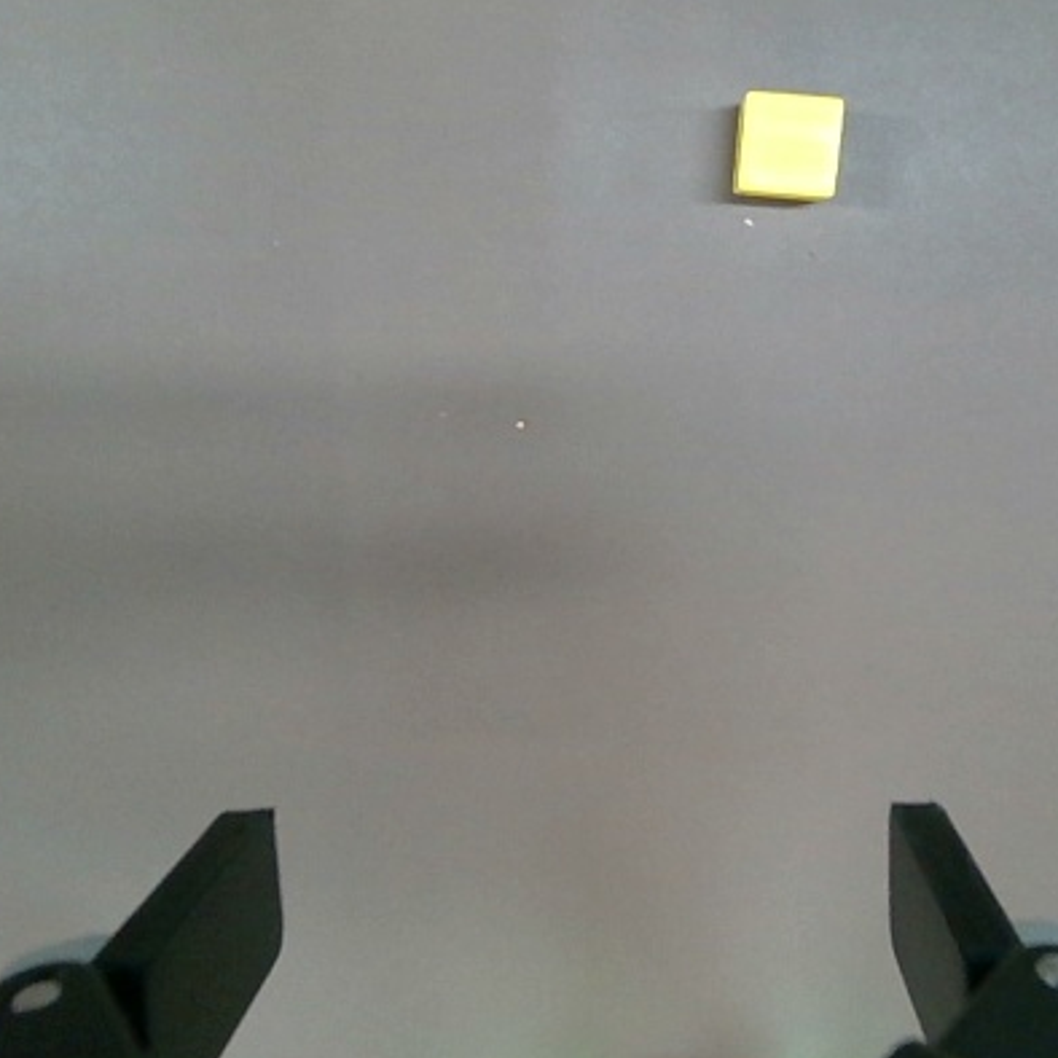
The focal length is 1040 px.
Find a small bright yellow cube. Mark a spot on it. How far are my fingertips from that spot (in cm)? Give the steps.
Where the fingertips would meet: pixel (585, 825), depth ≈ 16.4 cm
Small bright yellow cube: pixel (788, 132), depth ≈ 51.6 cm
Forward = object depth - fingertip depth = 51.6 - 16.4 = 35.2 cm
Right of the fingertips ≈ 7.7 cm
Down from the fingertips ≈ -21.6 cm
Total distance = √(forward² + right² + down²) = √(35.2² + 7.7² + (-21.6)²) = 42.0 cm
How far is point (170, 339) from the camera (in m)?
0.593
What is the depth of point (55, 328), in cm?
59.4
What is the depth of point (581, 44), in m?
0.557
